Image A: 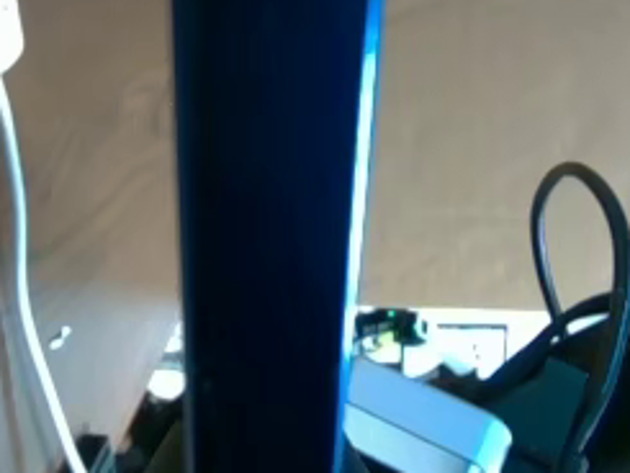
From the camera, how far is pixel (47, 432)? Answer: 61.7 centimetres
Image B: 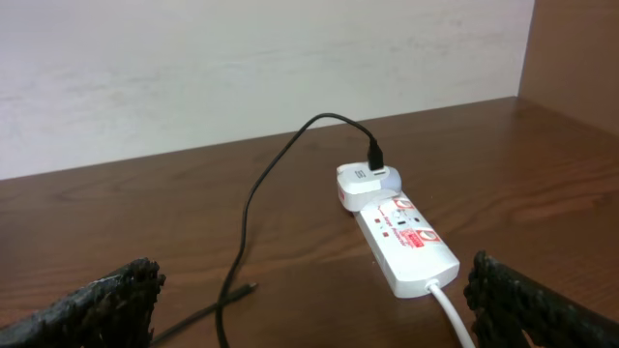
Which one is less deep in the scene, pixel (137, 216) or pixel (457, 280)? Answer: pixel (457, 280)
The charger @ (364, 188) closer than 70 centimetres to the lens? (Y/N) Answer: Y
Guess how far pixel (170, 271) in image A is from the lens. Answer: 93.0 centimetres
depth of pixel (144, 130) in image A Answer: 83.0 centimetres
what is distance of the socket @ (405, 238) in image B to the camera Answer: 29.9 centimetres
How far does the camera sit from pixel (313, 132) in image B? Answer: 60.6 centimetres
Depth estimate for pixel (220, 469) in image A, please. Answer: 6.4 centimetres
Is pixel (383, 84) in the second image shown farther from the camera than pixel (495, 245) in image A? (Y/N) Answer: N
